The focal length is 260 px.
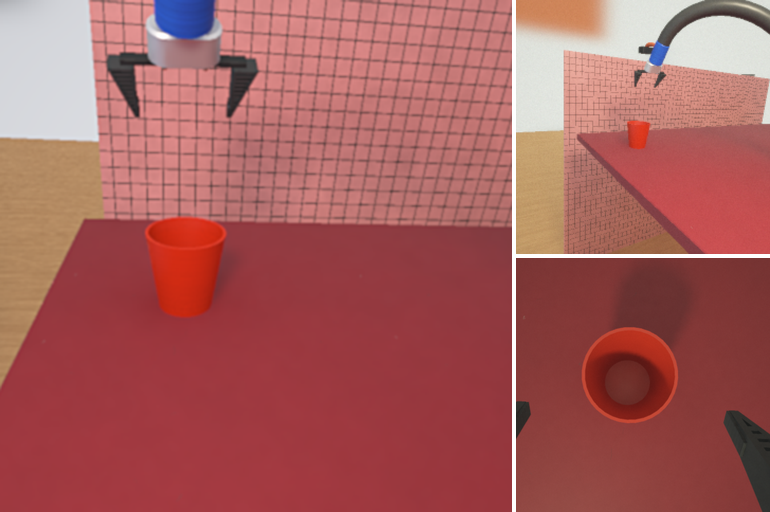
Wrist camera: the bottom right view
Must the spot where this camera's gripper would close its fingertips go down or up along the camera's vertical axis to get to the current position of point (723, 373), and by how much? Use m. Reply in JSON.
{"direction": "up", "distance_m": 0.027}

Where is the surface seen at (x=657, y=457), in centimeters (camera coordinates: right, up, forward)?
(1.9, -9.3, 34.2)

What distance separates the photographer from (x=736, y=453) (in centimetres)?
35.1

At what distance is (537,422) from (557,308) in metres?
0.151

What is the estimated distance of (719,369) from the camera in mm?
358

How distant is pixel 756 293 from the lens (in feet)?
1.214

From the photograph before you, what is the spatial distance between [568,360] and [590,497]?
0.177 meters

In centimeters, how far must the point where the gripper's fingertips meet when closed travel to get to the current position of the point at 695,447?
25.7

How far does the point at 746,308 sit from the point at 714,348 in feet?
0.236

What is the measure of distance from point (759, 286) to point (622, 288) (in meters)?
0.189

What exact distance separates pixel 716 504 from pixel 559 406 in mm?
238

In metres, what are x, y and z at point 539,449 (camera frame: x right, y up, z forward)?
(-0.132, -0.082, 0.330)

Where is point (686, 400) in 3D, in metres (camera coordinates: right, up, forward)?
(0.057, -0.021, 0.351)

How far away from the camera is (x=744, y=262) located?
1.220ft

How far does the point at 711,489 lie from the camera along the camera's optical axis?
1.132 ft

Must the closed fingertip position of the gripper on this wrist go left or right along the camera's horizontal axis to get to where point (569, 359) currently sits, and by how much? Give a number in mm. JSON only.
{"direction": "left", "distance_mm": 90}

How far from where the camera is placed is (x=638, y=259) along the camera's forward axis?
1.178 ft

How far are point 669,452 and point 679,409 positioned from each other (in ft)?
0.188

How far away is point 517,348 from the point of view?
1.104 ft

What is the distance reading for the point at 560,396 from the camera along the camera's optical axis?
13.25 inches

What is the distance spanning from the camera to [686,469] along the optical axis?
1.129 ft
